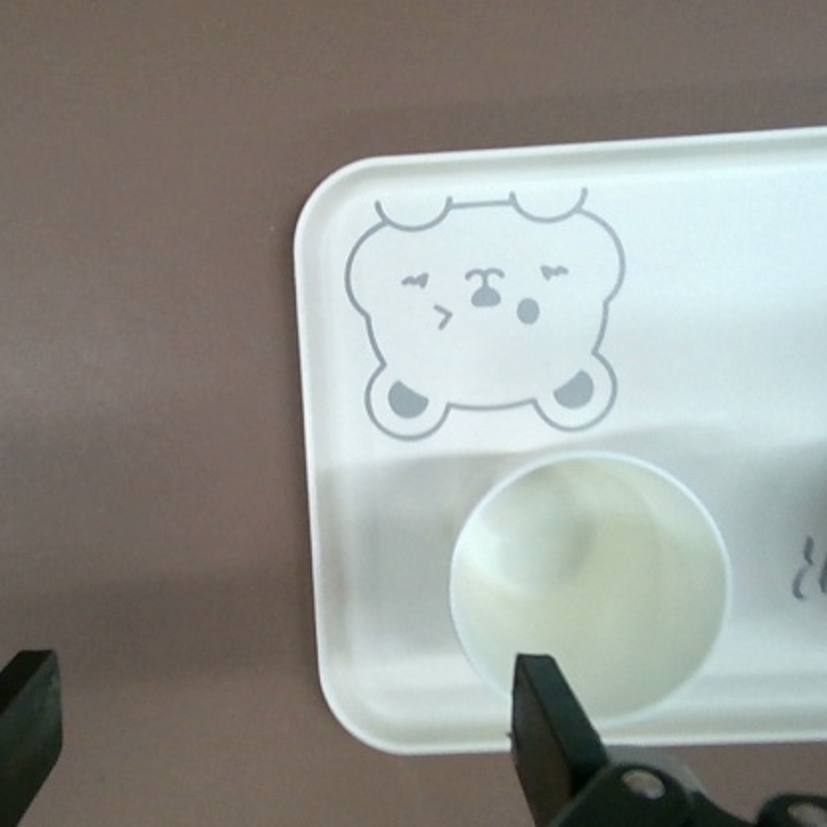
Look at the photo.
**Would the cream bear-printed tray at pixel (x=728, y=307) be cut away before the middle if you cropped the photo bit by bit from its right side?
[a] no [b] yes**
[b]

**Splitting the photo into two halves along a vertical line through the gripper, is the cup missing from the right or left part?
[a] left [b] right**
[a]

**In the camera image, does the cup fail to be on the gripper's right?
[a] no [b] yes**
[a]

